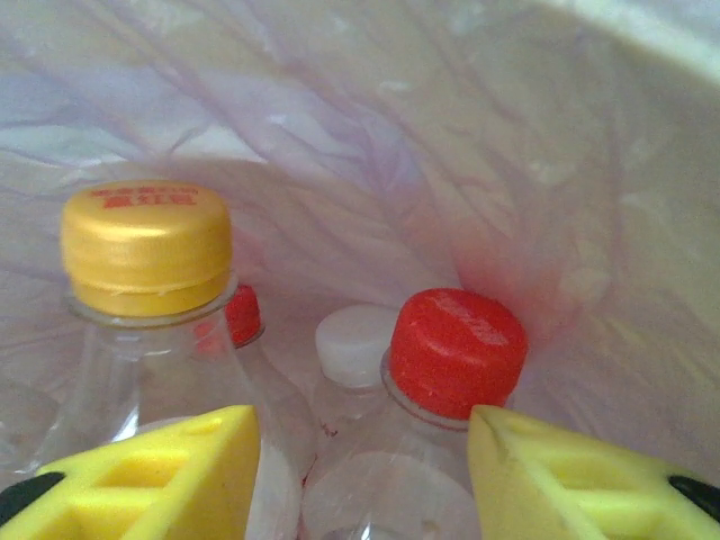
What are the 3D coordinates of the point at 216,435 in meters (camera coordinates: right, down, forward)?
(-0.024, 0.029, 0.076)

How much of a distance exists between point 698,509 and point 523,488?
0.021 metres

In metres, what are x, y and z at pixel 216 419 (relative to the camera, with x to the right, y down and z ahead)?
(-0.027, 0.028, 0.083)

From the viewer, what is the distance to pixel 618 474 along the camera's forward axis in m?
0.066

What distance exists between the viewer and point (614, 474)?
66 millimetres

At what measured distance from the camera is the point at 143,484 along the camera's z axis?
7.3 cm

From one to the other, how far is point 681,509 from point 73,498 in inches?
3.13

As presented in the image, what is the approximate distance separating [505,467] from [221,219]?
62 millimetres

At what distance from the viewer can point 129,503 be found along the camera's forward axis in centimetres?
5.9

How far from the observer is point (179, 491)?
0.060m

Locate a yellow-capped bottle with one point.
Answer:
[146,248]

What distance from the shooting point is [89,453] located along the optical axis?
0.229ft

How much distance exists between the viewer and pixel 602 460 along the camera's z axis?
6.9cm

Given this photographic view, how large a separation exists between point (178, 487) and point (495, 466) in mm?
52

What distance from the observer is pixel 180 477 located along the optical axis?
6.3cm

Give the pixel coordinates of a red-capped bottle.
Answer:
(456, 349)
